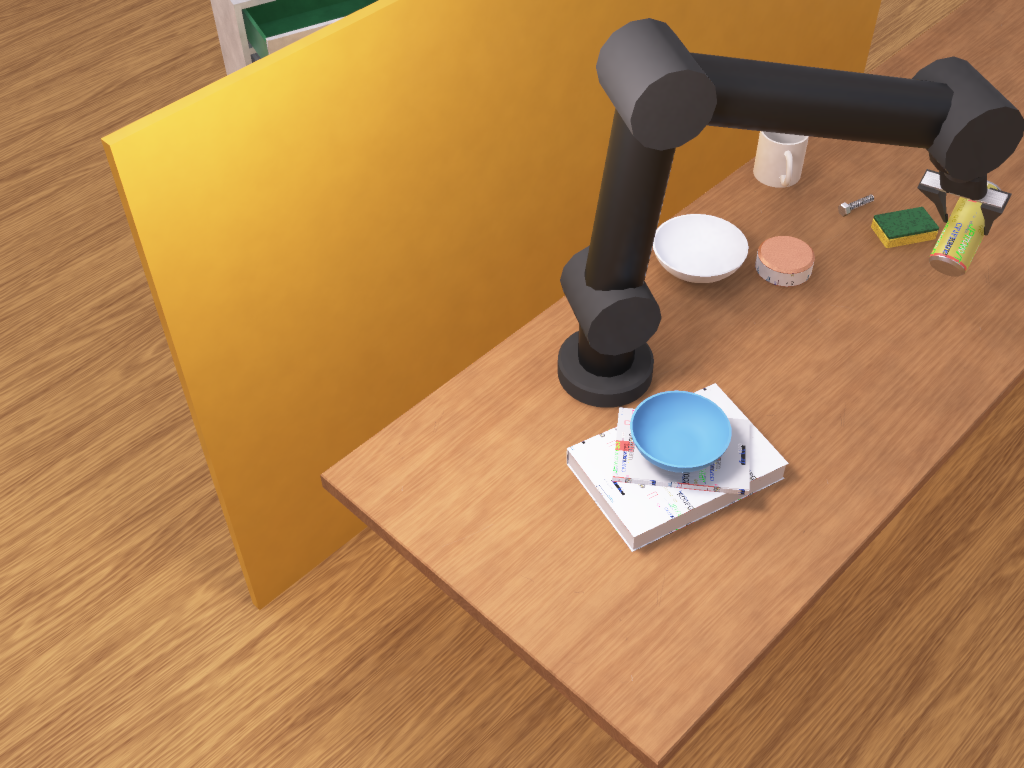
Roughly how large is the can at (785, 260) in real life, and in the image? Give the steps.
Actual size ≈ 8.2 cm
Opposite edges: (757, 255), (812, 266)
Apparent size = √((812 − 757)² + (266 − 255)²) = 56 px
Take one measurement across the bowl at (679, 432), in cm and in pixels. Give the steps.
Actual size ≈ 12.6 cm
Opposite edges: (631, 432), (731, 432)
Apparent size = 731 − 631 = 100 px
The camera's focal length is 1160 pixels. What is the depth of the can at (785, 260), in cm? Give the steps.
Depth = focal length × actual size / apparent size = 1160 × 8.2 / 56 = 169.9 cm
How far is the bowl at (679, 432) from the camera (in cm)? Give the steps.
Depth = focal length × actual size / apparent size = 1160 × 12.6 / 100 = 146.2 cm
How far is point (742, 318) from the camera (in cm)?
171.0
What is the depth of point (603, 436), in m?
1.52
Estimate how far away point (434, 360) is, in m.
2.15
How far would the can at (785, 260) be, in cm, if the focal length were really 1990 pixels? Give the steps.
Depth = focal length × actual size / apparent size = 1990 × 8.2 / 56 = 291.4 cm
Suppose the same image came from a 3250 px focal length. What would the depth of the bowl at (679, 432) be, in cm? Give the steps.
Depth = focal length × actual size / apparent size = 3250 × 12.6 / 100 = 409.5 cm
